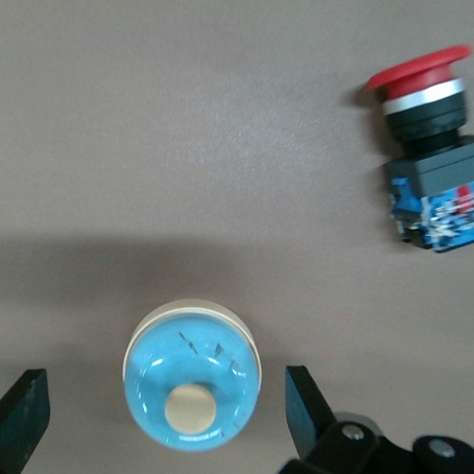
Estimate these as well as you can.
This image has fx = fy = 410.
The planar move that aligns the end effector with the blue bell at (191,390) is 1.0 cm to the right and 0.2 cm down.
